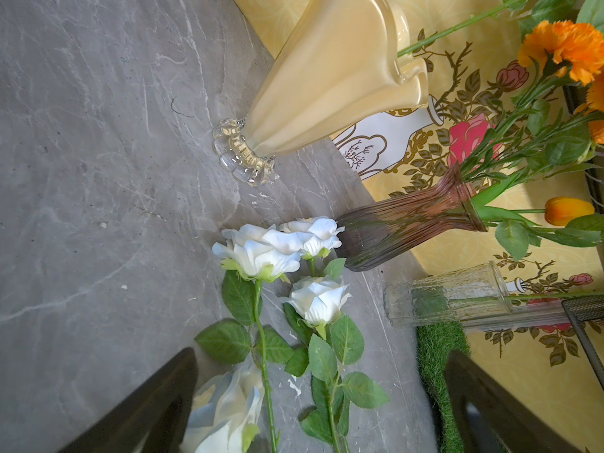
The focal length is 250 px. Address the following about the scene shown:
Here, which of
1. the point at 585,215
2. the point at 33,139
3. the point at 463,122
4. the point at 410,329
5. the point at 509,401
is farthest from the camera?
the point at 410,329

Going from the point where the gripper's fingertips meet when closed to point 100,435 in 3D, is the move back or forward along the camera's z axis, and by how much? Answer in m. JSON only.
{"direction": "back", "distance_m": 0.033}

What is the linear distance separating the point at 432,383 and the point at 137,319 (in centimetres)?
50.9

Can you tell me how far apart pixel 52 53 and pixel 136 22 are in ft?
0.355

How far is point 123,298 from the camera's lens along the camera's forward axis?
21.0 cm

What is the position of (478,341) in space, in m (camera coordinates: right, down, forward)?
(0.568, 0.344, 0.788)

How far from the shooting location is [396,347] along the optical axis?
475 mm

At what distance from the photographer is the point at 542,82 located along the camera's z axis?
0.786 feet

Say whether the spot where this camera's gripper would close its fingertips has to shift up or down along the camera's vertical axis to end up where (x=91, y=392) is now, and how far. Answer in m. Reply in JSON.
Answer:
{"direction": "down", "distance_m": 0.057}

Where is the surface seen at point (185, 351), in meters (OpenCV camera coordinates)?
(-0.042, 0.042, 0.096)

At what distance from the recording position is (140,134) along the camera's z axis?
0.261 meters

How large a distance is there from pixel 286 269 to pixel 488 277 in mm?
325

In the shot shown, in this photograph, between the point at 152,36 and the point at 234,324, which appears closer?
the point at 234,324

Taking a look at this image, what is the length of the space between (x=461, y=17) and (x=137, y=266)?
563 mm

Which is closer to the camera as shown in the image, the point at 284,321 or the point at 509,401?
the point at 509,401

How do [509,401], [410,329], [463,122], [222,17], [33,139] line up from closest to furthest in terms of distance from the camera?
[509,401], [33,139], [222,17], [463,122], [410,329]

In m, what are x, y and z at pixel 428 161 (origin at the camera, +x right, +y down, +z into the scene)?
(0.291, -0.141, 0.559)

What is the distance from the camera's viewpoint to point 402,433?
1.328 feet

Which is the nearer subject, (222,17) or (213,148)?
(213,148)

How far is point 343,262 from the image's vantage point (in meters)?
0.405

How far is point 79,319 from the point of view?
0.189 metres

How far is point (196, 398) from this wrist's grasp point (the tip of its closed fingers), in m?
0.154

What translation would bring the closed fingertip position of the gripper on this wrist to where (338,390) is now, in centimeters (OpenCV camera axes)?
(3.9, 13.7, 21.2)

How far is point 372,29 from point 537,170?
0.320 m

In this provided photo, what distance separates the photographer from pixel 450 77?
449 mm

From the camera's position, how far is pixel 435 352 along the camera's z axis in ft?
1.660

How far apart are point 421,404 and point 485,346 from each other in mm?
460
